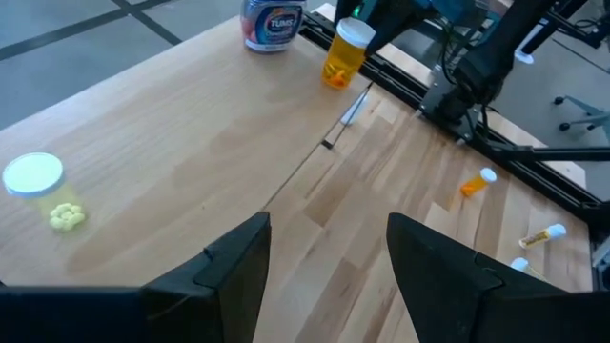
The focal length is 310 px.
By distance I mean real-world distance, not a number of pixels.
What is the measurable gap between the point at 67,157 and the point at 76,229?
64mm

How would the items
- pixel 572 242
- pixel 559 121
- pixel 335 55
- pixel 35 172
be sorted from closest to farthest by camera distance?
pixel 35 172 → pixel 335 55 → pixel 572 242 → pixel 559 121

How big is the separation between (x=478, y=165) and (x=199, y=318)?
69.5 centimetres

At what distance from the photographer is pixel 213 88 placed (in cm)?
32.9

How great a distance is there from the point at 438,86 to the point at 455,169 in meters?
0.21

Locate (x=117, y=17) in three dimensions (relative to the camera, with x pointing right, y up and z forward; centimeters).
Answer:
(-111.9, 92.7, 180.5)

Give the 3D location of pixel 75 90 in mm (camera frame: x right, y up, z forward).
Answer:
(-1080, 390, 1427)

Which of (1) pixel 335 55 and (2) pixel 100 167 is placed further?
(1) pixel 335 55

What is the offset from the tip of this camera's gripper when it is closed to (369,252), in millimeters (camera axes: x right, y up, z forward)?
(80, -93, 335)

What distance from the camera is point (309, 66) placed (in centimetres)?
39.9

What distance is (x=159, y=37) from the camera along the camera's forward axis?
1.81 metres

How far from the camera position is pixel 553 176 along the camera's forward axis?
0.65 m

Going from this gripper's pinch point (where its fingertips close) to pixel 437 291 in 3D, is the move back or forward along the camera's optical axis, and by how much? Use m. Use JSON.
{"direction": "back", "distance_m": 0.035}

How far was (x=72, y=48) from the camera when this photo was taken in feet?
5.16

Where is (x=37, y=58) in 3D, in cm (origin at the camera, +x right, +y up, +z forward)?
(-129.5, 55.7, 146.9)

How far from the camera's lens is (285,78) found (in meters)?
0.37

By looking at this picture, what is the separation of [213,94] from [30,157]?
6.99 inches

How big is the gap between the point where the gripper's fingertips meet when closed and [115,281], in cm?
17.5

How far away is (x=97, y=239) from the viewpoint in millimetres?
215

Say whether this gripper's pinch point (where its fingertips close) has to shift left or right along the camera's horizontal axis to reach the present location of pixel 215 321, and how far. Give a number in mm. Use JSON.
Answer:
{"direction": "left", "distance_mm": 27}

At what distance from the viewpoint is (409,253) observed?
0.291 feet

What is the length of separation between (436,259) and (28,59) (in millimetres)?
2009

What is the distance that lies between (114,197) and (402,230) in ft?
0.74

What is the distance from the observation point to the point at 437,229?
1.662 feet

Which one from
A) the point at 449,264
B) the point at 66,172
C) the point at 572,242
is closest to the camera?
the point at 449,264

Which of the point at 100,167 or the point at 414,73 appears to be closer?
the point at 100,167

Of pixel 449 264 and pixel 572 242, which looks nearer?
pixel 449 264
